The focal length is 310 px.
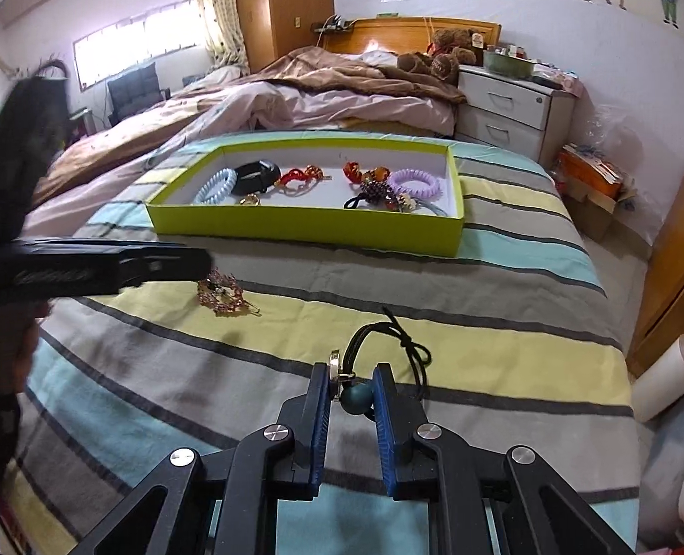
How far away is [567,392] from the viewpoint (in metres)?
0.128

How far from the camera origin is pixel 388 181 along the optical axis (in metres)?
0.290

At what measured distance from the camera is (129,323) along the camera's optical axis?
18.5 cm

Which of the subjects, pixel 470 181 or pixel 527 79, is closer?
pixel 470 181

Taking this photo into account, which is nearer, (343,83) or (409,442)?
(409,442)

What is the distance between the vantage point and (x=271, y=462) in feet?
0.221

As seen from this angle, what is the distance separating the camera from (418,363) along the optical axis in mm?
154

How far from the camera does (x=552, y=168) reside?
100.1cm

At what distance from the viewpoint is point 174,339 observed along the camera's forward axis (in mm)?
174

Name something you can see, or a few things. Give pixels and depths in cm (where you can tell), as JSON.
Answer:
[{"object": "clip", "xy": [222, 297], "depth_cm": 19.4}, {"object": "black cord hair tie", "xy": [391, 345]}, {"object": "white nightstand", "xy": [510, 106], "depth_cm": 87.8}]

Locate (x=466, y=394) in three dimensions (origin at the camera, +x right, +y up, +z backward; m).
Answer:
(0.063, -0.058, -0.138)

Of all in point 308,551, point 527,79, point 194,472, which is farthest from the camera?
point 527,79

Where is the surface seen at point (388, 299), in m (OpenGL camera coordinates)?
(0.029, -0.013, -0.187)

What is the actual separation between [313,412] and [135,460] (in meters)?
0.118

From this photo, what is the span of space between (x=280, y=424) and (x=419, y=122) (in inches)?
44.67

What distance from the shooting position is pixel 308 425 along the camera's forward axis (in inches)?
3.22

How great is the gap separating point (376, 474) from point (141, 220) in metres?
0.336

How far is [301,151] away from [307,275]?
19.5cm
